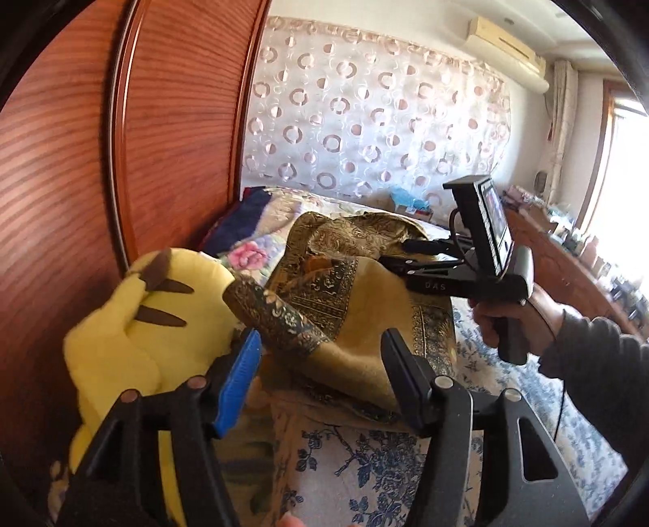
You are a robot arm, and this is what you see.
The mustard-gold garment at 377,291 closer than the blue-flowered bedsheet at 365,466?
no
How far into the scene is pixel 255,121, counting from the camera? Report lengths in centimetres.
165.0 cm, roughly.
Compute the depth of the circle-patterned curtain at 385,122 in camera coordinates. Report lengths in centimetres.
The depth is 160.0 cm.
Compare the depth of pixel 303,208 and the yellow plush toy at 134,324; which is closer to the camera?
The yellow plush toy at 134,324 is nearer.
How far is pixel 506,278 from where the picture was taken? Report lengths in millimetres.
I'd estimate 172 mm.
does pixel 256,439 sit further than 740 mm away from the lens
no
